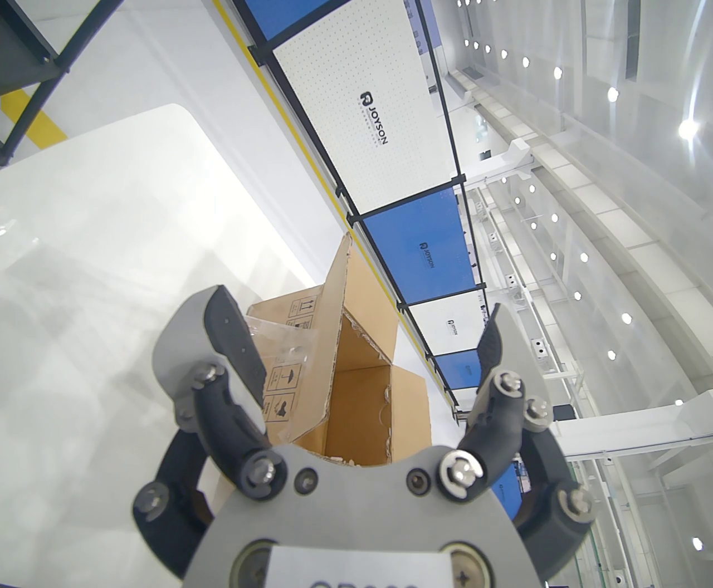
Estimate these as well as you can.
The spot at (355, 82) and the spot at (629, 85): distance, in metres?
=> 4.557 m.
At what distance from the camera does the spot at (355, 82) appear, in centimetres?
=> 195.6 cm.
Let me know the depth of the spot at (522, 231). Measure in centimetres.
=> 642.4 cm.
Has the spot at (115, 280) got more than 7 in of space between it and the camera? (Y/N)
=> Y.
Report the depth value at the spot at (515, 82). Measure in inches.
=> 238.1 in.
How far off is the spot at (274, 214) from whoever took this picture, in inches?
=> 68.3 in.
